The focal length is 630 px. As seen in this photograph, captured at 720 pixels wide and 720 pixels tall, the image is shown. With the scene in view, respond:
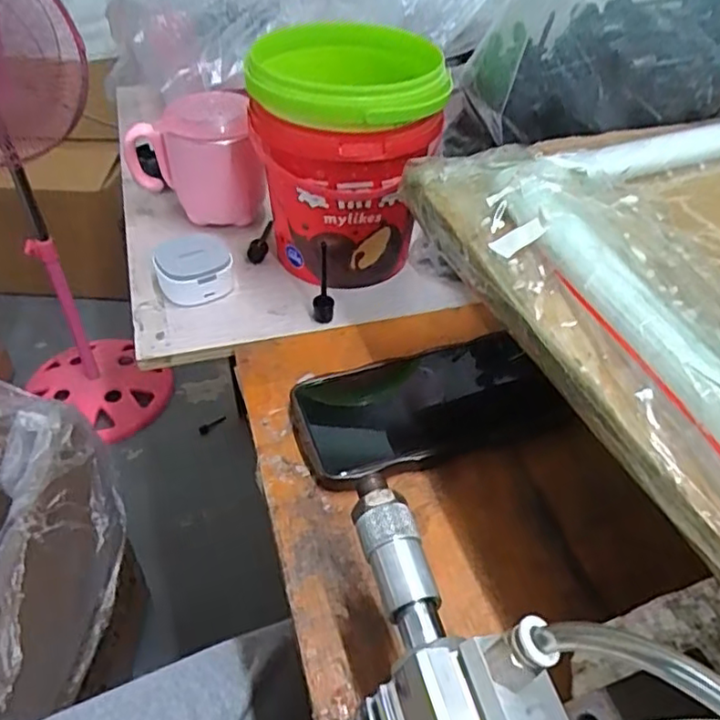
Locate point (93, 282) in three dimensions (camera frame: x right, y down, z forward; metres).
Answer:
(-0.607, -0.178, 1.446)

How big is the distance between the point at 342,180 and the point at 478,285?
0.539 feet

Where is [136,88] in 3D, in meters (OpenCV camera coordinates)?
(-0.248, -0.300, 0.703)

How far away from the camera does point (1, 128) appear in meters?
0.91

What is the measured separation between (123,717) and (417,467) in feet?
0.84

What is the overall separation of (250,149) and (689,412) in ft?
1.27

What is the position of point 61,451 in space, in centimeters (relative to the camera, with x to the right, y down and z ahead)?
(-32.1, 9.8, 68.3)

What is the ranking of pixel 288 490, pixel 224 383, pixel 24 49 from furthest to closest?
pixel 224 383 > pixel 24 49 > pixel 288 490

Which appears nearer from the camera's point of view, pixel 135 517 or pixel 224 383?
pixel 135 517

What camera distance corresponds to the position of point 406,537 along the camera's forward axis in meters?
0.25

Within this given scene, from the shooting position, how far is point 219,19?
584 millimetres

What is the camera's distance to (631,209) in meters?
0.30

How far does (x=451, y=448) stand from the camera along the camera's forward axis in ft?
1.19

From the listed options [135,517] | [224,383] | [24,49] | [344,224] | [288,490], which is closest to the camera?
[288,490]

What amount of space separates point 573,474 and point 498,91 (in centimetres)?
24.3

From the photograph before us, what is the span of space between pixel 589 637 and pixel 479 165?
242mm

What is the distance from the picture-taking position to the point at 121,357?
1384 mm

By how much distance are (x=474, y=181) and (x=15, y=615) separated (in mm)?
531

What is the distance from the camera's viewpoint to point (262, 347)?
1.425 ft

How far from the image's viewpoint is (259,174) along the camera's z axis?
0.52 meters

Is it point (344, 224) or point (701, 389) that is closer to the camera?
point (701, 389)

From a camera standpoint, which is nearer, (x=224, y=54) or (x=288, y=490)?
(x=288, y=490)

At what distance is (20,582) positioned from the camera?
56.7 cm
